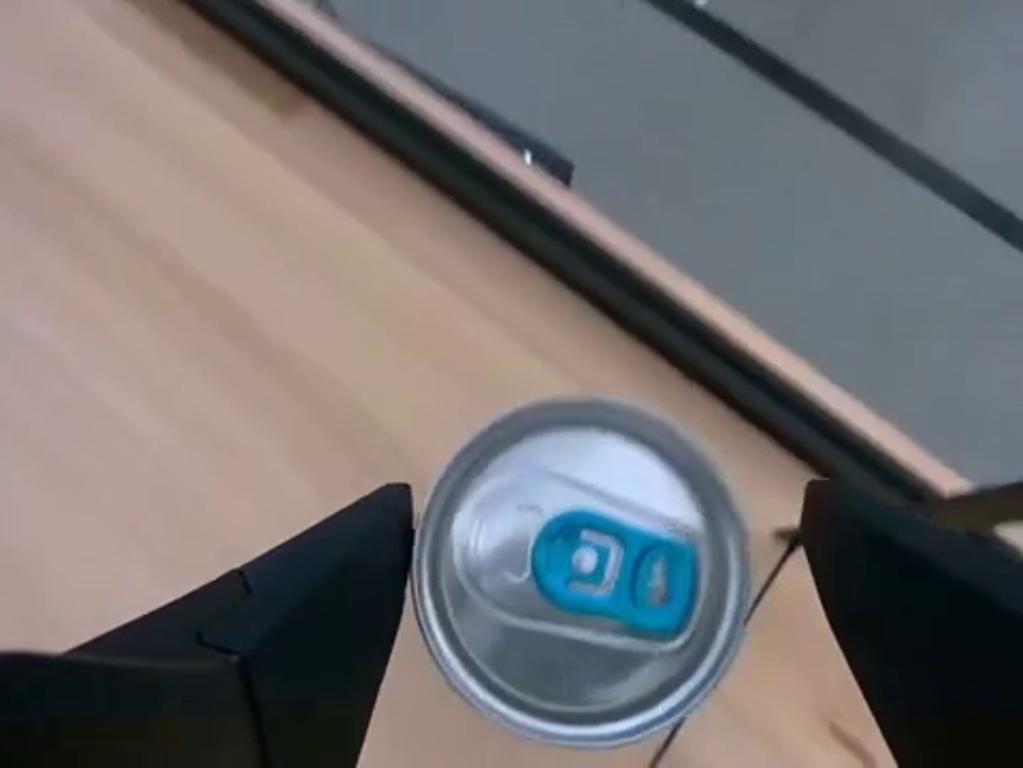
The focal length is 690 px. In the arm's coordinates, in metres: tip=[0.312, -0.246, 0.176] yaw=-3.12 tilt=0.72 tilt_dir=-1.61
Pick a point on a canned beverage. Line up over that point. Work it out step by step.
Canned beverage: at (582, 574)
Going straight down, the gripper lands at: (619, 505)
Error right in the image ≈ -0.006 m
Error up in the image ≈ -0.011 m
Image right, in the arm's axes = (cos(yaw), sin(yaw)) = (cos(-3.12), sin(-3.12)) = (-1.000, -0.022)
Image up, in the arm's axes = (-sin(yaw), cos(yaw)) = (0.022, -1.000)
Move = error right × image right + error up × image up = -0.006 × (-1.000, -0.022) + (-0.011) × (0.022, -1.000) = (0.006, 0.011) m
New position = tip + move = (0.312, -0.246) + (0.006, 0.011) = (0.318, -0.235) m
Distance to move = √(0.006² + 0.011²) = 0.013 m
Lined up before the move (within 0.02 m)? 0.013 < 0.02, so yes
